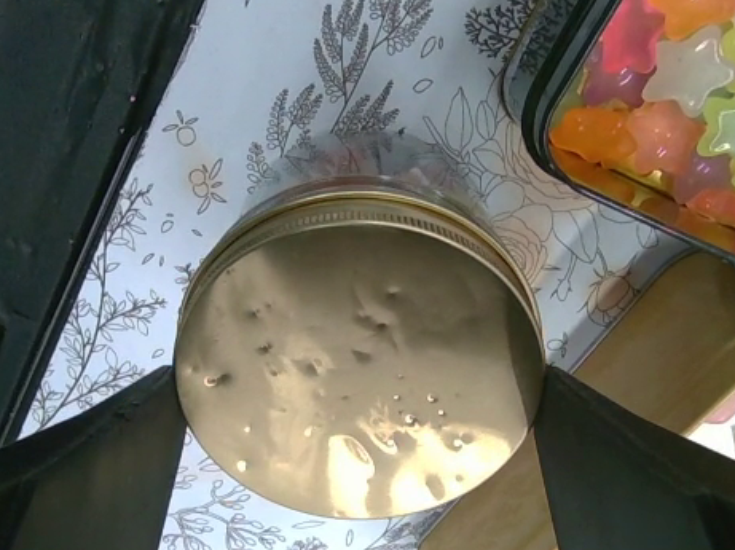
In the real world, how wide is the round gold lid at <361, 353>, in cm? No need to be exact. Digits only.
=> 8
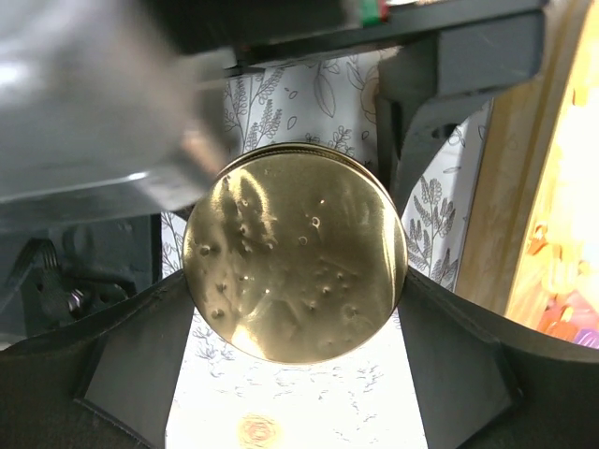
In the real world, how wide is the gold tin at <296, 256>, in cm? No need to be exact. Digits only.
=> 8
